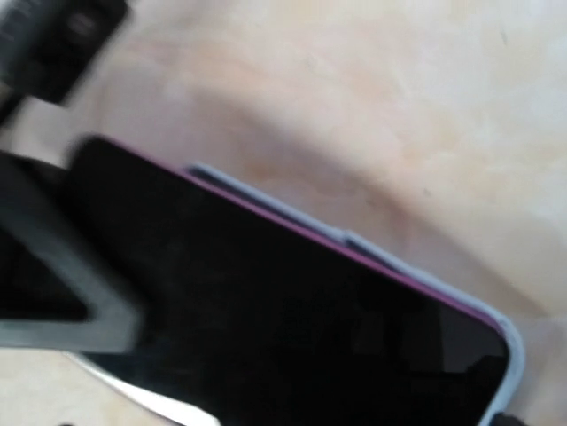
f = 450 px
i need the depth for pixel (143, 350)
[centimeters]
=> 12.6 cm from the camera.
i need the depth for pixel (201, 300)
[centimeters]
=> 12.6 cm from the camera.
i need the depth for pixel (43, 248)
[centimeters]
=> 12.4 cm from the camera.
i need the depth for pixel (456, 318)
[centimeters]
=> 11.2 cm from the camera.
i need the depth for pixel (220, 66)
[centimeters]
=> 21.3 cm from the camera.
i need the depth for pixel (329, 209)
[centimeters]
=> 16.2 cm from the camera.
